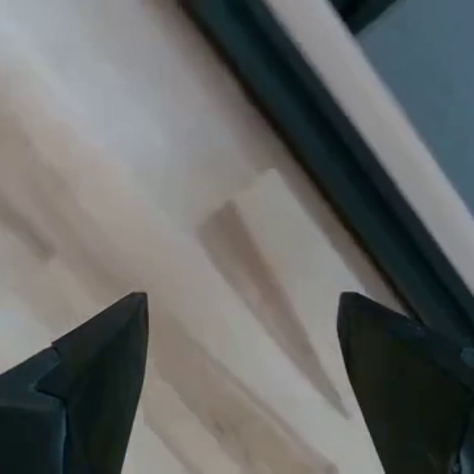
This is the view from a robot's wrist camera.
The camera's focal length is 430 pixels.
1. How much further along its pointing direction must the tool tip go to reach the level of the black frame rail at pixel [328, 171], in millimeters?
60
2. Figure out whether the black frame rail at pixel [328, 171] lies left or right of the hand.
right
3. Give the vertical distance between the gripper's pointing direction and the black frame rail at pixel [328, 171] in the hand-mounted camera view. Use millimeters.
24 up
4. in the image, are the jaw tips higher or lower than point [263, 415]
higher
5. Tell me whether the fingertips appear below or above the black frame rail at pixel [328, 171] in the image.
below
